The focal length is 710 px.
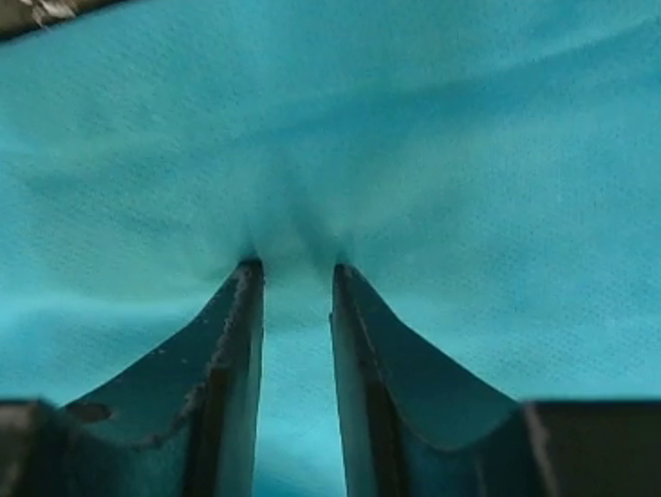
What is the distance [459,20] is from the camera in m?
0.127

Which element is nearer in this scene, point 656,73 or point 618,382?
point 656,73

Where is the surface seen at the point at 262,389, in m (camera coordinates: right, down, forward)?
(-0.017, 0.034, 0.174)

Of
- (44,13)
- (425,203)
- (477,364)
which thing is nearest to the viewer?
(44,13)

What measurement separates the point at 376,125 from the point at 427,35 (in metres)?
0.020

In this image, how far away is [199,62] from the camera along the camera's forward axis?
0.130 m

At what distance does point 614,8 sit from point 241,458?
0.337ft

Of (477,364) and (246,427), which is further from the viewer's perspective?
(477,364)

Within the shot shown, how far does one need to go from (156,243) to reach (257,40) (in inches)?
1.94

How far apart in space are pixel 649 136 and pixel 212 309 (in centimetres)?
9.2

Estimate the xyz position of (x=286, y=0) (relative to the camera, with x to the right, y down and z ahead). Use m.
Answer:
(-0.008, -0.045, 0.125)

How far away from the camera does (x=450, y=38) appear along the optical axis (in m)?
0.129

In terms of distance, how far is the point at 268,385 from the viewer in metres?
0.174

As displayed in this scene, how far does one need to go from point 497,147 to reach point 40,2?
0.092 meters

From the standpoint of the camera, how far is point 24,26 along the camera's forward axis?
126 millimetres

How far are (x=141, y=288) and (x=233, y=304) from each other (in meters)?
0.045

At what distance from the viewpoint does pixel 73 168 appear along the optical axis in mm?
140

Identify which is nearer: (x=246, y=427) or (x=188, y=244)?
(x=246, y=427)

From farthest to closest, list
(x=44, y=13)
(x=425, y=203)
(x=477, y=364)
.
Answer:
1. (x=477, y=364)
2. (x=425, y=203)
3. (x=44, y=13)

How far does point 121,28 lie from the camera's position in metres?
0.126

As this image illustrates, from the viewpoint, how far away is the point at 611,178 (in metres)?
0.146

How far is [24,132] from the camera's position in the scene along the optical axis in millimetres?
135

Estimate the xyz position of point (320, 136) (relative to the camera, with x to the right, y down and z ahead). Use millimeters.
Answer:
(-2, -22, 140)
